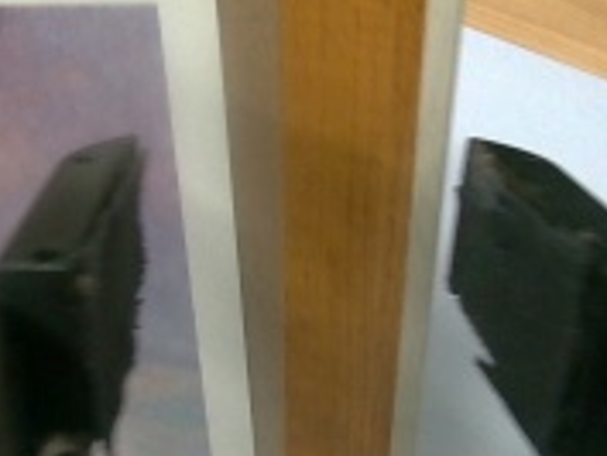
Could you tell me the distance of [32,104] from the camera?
0.123m

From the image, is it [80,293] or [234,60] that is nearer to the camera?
[80,293]

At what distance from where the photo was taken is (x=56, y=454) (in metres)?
0.082

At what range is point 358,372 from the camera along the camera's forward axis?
13.9 cm

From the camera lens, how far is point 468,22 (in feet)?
1.195

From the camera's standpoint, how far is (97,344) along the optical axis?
0.263 ft

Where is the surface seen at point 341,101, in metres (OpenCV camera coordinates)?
(0.006, -0.020, 0.117)

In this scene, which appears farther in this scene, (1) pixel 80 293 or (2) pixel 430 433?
(2) pixel 430 433

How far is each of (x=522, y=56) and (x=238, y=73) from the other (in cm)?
22.9

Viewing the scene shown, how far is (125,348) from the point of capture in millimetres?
92

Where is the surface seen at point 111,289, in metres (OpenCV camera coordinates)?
(-0.022, 0.007, 0.085)

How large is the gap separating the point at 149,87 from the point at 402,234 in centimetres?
4.6

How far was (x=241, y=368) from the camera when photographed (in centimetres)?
15.0

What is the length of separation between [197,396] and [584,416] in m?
0.096

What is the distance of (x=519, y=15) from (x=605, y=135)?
98 mm

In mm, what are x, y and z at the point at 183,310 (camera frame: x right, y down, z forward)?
(-24, 16, 146)

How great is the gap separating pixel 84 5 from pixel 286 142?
42mm

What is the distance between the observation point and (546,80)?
0.311m

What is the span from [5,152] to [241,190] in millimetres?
45

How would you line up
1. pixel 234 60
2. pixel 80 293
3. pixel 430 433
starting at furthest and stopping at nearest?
1. pixel 430 433
2. pixel 234 60
3. pixel 80 293

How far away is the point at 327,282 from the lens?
0.133 m

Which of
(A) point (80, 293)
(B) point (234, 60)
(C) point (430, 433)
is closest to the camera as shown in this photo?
(A) point (80, 293)
